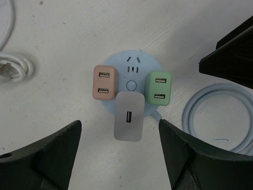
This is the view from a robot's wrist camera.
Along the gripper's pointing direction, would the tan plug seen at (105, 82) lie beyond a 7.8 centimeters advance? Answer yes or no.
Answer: no
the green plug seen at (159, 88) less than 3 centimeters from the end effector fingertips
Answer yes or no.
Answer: no
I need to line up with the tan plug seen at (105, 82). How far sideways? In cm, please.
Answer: It's 1.9 centimeters left.
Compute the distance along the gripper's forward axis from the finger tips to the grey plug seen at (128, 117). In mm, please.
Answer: 14 millimeters forward.
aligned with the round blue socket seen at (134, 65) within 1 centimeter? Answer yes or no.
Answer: no
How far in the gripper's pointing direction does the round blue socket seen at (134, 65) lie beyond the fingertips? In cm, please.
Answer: The round blue socket seen at (134, 65): 12.0 centimeters.
